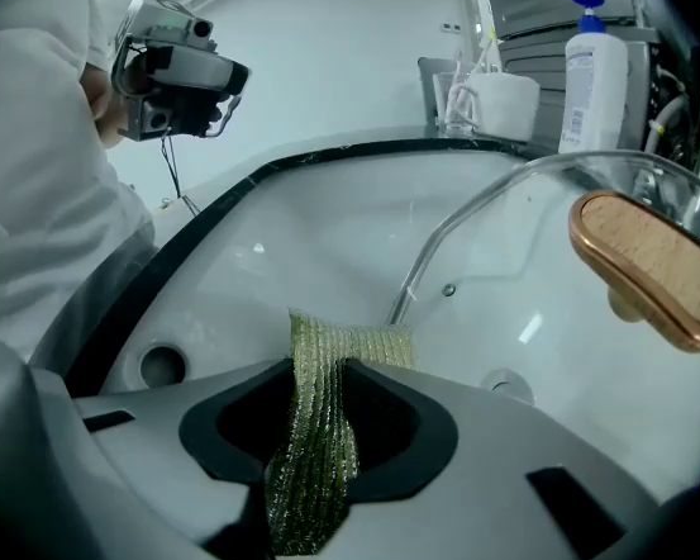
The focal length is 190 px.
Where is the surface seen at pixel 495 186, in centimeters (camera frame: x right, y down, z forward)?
(14.8, -8.9, 15.7)

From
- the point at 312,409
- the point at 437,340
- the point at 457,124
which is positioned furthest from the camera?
the point at 457,124

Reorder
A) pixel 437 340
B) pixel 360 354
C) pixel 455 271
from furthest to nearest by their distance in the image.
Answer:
pixel 455 271 → pixel 437 340 → pixel 360 354

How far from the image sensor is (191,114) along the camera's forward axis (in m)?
0.107

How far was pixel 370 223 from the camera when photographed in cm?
21.9

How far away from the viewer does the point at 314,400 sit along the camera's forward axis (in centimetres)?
9.8

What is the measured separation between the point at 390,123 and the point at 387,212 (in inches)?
14.61

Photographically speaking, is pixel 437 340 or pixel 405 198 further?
pixel 405 198

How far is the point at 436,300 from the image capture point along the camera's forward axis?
189mm

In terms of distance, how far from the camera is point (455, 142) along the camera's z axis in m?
0.184

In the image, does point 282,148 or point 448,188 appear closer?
point 448,188

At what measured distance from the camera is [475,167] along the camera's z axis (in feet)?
0.645

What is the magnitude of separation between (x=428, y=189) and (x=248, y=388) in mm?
247

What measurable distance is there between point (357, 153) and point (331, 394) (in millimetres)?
228

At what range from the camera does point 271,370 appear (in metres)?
0.086

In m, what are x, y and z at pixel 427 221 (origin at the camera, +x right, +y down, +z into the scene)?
(0.091, -0.067, 0.211)

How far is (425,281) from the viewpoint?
7.43 inches

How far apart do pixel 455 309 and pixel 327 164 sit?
21.2 cm

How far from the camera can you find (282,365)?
94mm

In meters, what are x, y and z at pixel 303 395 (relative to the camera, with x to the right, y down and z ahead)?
(-0.025, 0.065, 0.097)

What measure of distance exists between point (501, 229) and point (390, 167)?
0.155m

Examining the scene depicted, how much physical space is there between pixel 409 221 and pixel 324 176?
0.368 feet

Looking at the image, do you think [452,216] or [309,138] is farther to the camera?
[309,138]
